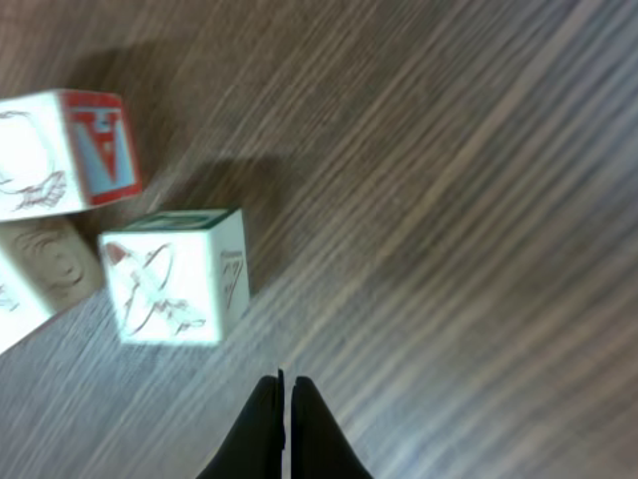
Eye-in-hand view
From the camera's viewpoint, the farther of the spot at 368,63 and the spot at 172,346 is the spot at 172,346.
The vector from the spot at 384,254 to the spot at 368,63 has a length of 53 millimeters.
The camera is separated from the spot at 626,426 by 133 millimeters.
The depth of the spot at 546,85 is 112 millimeters.
